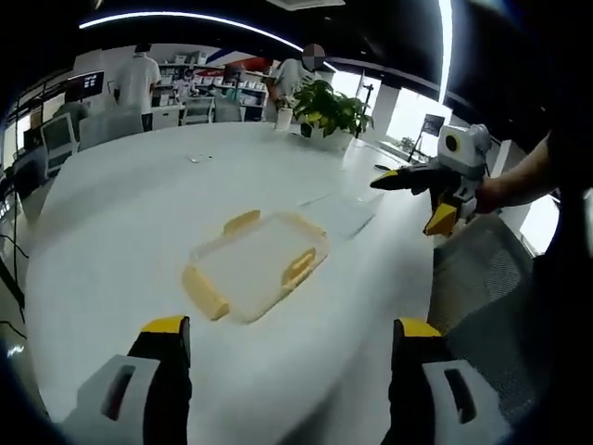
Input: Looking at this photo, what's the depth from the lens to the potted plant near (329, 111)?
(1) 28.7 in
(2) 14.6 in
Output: (1) 28.7 in
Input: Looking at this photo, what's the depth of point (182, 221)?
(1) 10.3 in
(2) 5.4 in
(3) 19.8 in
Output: (1) 10.3 in
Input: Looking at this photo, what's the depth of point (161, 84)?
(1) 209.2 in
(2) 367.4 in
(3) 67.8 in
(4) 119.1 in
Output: (4) 119.1 in
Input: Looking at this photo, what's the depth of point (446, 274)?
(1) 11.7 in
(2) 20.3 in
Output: (1) 11.7 in
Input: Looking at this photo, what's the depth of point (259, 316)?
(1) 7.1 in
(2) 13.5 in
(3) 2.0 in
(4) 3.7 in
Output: (1) 7.1 in
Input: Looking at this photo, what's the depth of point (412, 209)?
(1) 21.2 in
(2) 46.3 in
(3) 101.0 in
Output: (1) 21.2 in
